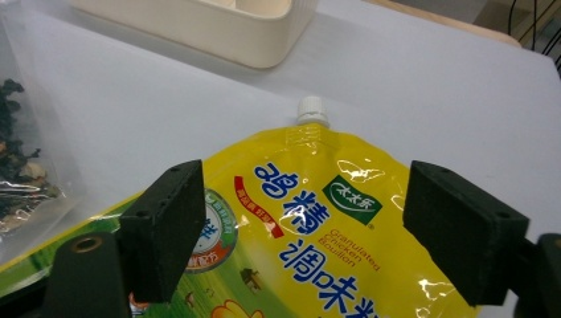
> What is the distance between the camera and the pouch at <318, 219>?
About 15 cm from the camera.
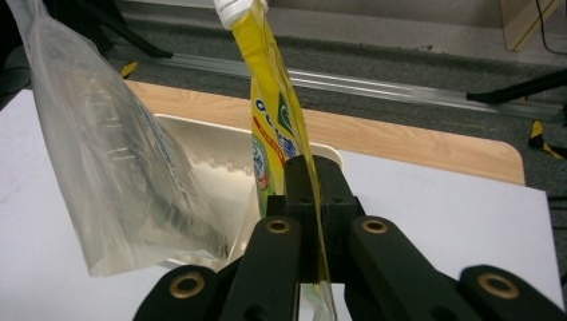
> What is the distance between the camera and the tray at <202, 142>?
About 35 cm from the camera.
